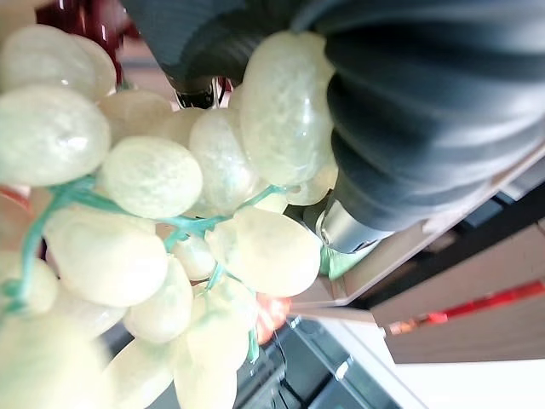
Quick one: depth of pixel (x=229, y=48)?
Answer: Approx. 2.6 inches
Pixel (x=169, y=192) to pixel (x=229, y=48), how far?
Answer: Approx. 1.5 inches
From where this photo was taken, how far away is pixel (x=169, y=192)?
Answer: Approx. 2.8 inches
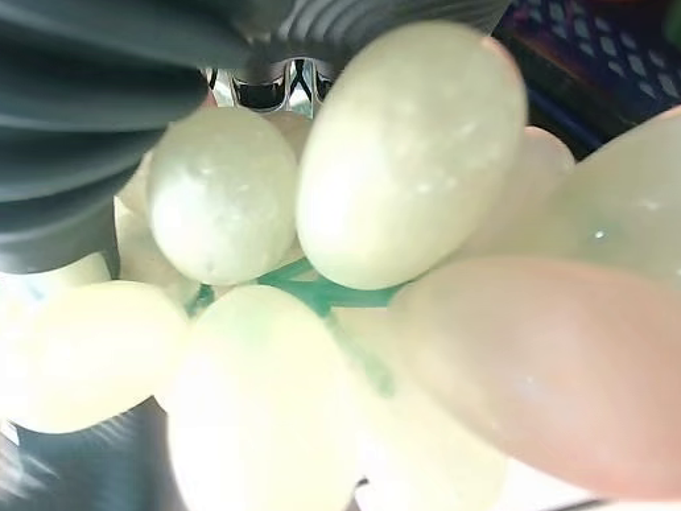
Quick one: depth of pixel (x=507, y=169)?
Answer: Approx. 2.3 inches
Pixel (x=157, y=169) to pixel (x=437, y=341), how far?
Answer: Approx. 2.0 inches
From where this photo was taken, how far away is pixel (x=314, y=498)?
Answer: Approx. 2.6 inches
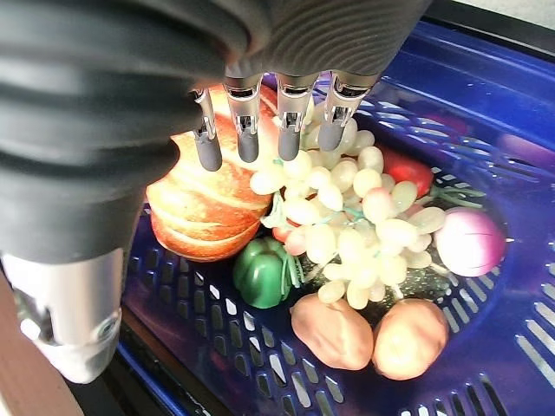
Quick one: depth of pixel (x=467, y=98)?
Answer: Approx. 5.6 inches
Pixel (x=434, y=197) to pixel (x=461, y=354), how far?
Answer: Approx. 6.2 inches
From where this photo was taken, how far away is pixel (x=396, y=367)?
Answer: Approx. 10.9 inches
